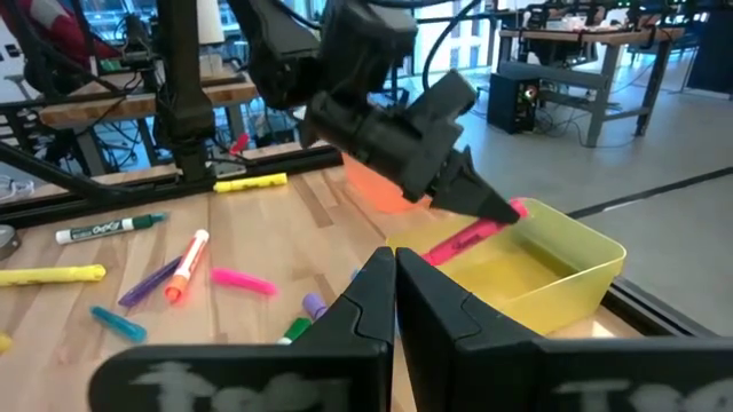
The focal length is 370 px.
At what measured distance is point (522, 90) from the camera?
314.1 cm

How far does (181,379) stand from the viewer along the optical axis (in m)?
0.03

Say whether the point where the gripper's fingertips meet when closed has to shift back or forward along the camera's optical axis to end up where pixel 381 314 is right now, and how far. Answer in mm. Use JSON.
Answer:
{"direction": "back", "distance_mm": 42}

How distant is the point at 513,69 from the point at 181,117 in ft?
10.85

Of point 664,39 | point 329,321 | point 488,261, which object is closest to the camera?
point 329,321

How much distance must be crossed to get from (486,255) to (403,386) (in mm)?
188

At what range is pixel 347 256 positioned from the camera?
448 millimetres

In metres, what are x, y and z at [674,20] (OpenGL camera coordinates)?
(2.367, 1.396, -2.831)

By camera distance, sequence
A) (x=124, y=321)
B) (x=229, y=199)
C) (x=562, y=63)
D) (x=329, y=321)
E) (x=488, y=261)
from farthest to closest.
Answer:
(x=562, y=63) → (x=229, y=199) → (x=488, y=261) → (x=124, y=321) → (x=329, y=321)

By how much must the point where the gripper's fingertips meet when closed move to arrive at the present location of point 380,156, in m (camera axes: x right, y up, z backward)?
(0.004, 0.059, -0.217)

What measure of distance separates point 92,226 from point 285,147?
367mm

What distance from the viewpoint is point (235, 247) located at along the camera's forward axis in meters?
0.48

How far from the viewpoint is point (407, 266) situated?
0.09 m

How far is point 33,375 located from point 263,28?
0.37 m

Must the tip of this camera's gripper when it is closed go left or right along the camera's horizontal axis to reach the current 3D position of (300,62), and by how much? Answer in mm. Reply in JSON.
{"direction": "left", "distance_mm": 66}

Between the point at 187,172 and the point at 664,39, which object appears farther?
the point at 664,39

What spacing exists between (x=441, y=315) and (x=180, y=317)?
14.68 inches

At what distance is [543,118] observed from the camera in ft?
10.98

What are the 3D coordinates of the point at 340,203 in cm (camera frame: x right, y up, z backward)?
(-3.6, -0.1, -57.1)

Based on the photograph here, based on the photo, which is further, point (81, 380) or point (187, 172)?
point (187, 172)

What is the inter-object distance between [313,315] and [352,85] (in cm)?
21.1

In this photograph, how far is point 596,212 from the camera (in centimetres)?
206.7

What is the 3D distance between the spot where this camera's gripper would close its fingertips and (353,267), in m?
0.33

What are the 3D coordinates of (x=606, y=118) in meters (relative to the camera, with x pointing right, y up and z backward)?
(1.877, 0.654, -2.875)

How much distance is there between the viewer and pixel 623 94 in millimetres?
3251

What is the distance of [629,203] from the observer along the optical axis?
7.030 ft

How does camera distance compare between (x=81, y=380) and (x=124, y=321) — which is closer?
(x=81, y=380)
